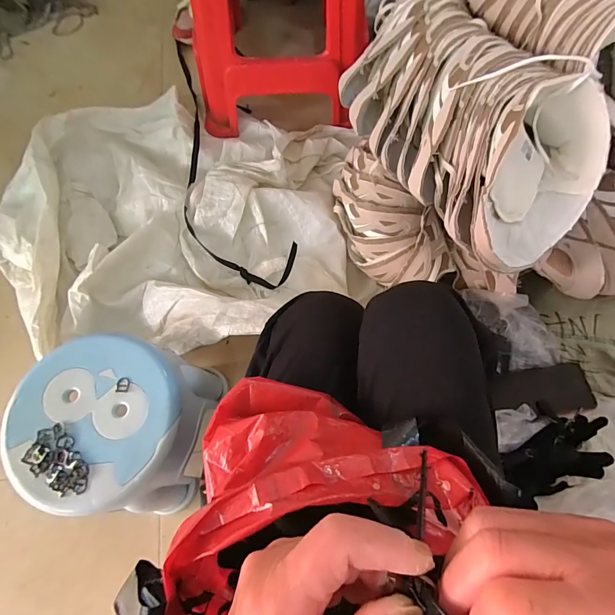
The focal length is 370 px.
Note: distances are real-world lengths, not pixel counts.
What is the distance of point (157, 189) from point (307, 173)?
1.093 ft

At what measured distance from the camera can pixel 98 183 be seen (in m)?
0.81

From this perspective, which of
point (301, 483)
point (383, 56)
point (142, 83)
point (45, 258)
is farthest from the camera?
point (142, 83)

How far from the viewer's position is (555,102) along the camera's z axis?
45.5cm

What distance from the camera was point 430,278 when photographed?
2.154 feet

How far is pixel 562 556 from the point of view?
12.2 centimetres

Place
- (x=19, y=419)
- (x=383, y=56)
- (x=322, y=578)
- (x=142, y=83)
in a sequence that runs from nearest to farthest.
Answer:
1. (x=322, y=578)
2. (x=19, y=419)
3. (x=383, y=56)
4. (x=142, y=83)

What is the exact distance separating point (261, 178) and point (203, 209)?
0.15 m

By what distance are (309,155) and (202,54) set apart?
0.29 m

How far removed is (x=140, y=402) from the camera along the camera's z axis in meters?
0.50

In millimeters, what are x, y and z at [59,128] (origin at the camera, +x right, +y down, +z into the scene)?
(-564, -406, 831)

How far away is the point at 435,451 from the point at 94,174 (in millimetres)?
888

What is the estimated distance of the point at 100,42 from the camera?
101.5 centimetres

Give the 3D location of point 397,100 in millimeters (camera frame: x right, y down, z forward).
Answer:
(142, -328, 579)

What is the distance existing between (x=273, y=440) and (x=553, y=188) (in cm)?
48.3

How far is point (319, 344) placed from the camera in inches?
14.35

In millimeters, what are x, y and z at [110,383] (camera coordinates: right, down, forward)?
(-276, 106, 510)

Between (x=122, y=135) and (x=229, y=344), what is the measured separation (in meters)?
0.58

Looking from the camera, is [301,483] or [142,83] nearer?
[301,483]

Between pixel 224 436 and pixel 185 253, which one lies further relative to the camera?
pixel 185 253

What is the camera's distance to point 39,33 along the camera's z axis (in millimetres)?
1009

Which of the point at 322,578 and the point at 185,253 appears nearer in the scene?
the point at 322,578

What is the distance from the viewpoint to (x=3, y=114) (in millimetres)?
934
